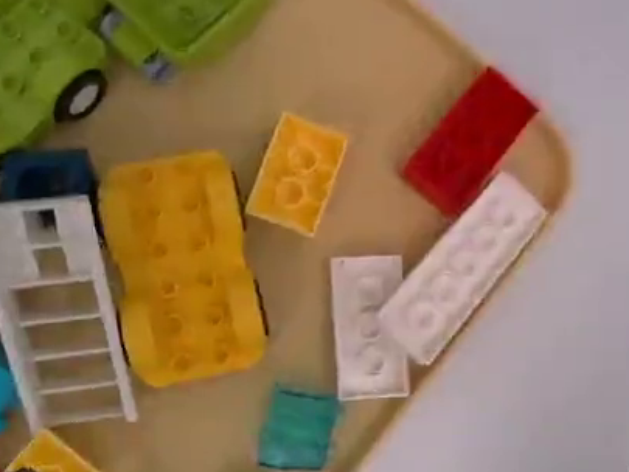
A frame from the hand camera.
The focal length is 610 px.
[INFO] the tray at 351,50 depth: 30.4 cm.
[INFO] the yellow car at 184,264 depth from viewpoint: 26.0 cm.
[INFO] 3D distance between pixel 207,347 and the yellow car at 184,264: 3.6 cm.
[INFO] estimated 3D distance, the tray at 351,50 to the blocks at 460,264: 11.8 cm.
